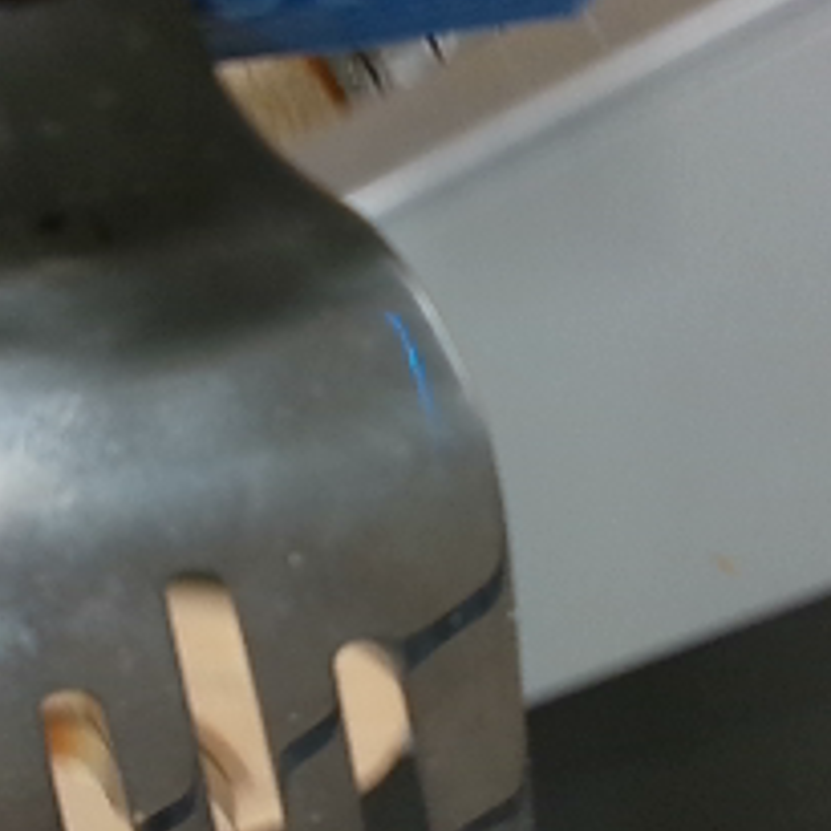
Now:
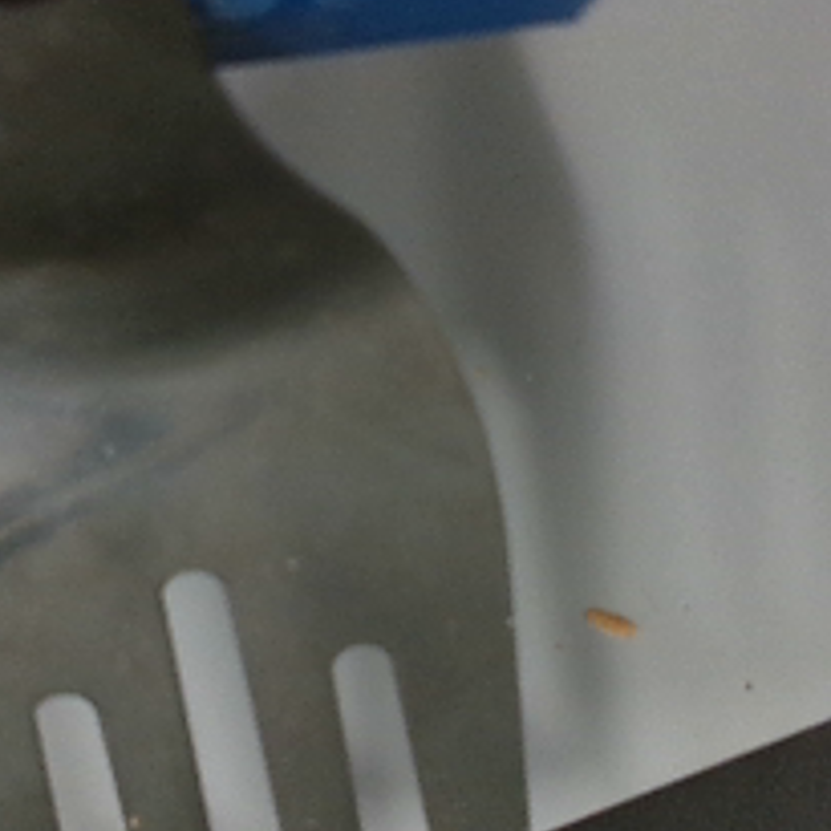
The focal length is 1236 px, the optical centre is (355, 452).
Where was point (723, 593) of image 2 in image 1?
[772, 555]
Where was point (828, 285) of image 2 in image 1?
[827, 448]
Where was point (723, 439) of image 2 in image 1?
[780, 500]
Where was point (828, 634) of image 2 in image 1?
[814, 567]
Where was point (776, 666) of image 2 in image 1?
[790, 581]
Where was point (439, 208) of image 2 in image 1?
[683, 432]
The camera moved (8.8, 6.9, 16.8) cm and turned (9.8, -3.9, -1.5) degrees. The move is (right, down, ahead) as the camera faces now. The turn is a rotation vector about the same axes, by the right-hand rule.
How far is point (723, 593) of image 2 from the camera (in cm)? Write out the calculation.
Match in image 1: (772, 555)
Lens distortion: small
With the camera's turn undone = (772, 555) rotated by (-9.8, 3.9, 1.5) degrees = (877, 792)
Parallax in y = 792 − 593 = 199 px
Pixels from centre = 792 − 452 = 340 px
Depth = (focal length × move down − pixels from centre × move ahead) ÷ parallax = (1236 × 6.9 − 340 × 16.8) ÷ 199 = (8528.4 − 5712) ÷ 199 = 2816.4 ÷ 199 = 14.2 cm
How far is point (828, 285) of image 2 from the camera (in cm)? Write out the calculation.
Match in image 1: (827, 448)
Lens distortion: small
With the camera's turn undone = (827, 448) rotated by (-9.8, 3.9, 1.5) degrees = (932, 679)
Parallax in y = 679 − 285 = 394 px
Pixels from centre = 679 − 452 = 227 px
Depth = (focal length × move down − pixels from centre × move ahead) ÷ parallax = (1236 × 6.9 − 227 × 16.8) ÷ 394 = (8528.4 − 3813.6) ÷ 394 = 4714.8 ÷ 394 = 12.0 cm
